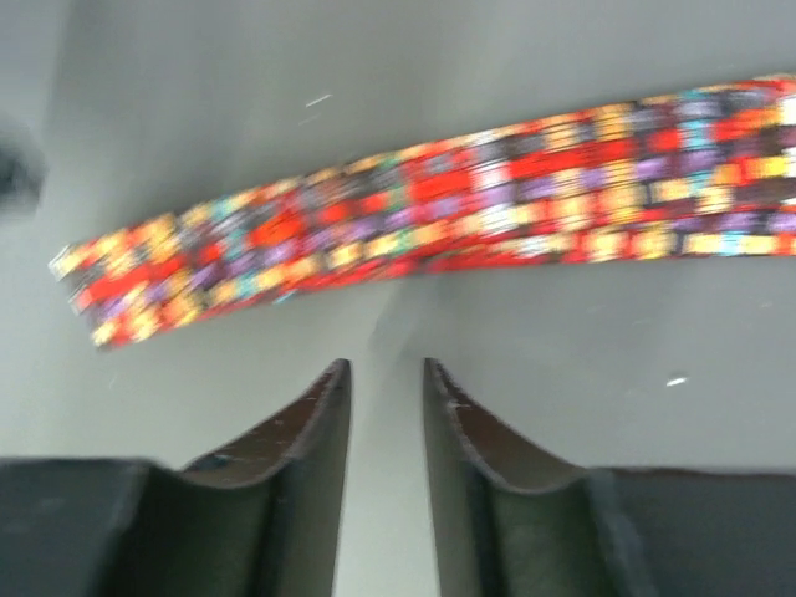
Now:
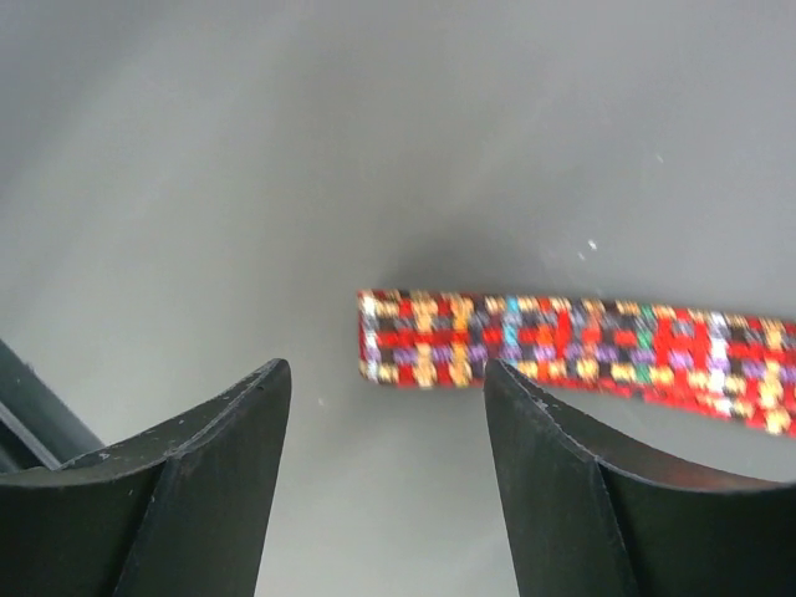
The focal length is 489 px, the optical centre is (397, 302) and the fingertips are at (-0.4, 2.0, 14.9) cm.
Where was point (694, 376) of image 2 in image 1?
[470, 221]
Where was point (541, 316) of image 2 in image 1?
[262, 210]
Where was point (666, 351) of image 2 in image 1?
[427, 202]
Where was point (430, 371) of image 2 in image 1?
[149, 317]
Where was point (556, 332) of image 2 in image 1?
[286, 223]
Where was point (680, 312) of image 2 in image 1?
[434, 146]
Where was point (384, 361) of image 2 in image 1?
[98, 321]
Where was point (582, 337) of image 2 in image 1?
[321, 219]
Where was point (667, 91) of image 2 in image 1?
out of view
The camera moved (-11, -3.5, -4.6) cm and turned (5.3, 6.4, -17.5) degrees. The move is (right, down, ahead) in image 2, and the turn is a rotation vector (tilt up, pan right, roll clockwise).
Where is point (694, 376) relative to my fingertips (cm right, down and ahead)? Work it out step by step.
Match in image 1: (470, 221)
Lens distortion: small
Corrected for the turn = (470, 221) rotated by (-5.3, -6.4, 17.5) degrees = (429, 284)
Parallax in x = 429 - 694 = -265 px
Pixels from centre = 429 - 397 = 32 px
Depth = (focal length * move right - pixels from centre * move ahead) / parallax = (489 * (-11) - 32 * (-4.6)) / (-265) = (-5379 - (-147.2)) / (-265) = -5231.8 / (-265) = 19.7 cm
Right of the camera = (x - centre x) * depth / focal length = (694 - 397) * 19.7 / 489 = 12.0 cm
Down from the camera = (y - centre y) * depth / focal length = (376 - 302) * 19.7 / 489 = 3.0 cm
Offset = (right, down, depth) - fingertips = (12.0, 3.0, 19.7) - (-0.4, 2.0, 14.9) = (12.4, 1.0, 4.8) cm
Between the fingers? no
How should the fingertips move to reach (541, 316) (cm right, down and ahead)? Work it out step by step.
Match in image 1: (262, 210)
Lens distortion: small
Corrected for the turn = (262, 210) rotated by (-5.3, -6.4, 17.5) degrees = (233, 208)
Parallax in x = 233 - 541 = -308 px
Pixels from centre = 233 - 397 = -164 px
Depth = (focal length * move right - pixels from centre * move ahead) / parallax = (489 * (-11) - (-164) * (-4.6)) / (-308) = (-5379 - 754.4) / (-308) = -6133.4 / (-308) = 19.9 cm
Right of the camera = (x - centre x) * depth / focal length = (541 - 397) * 19.9 / 489 = 5.9 cm
Down from the camera = (y - centre y) * depth / focal length = (316 - 302) * 19.9 / 489 = 0.6 cm
Offset = (right, down, depth) - fingertips = (5.9, 0.6, 19.9) - (-0.4, 2.0, 14.9) = (6.3, -1.4, 5.0) cm
Between the fingers? no
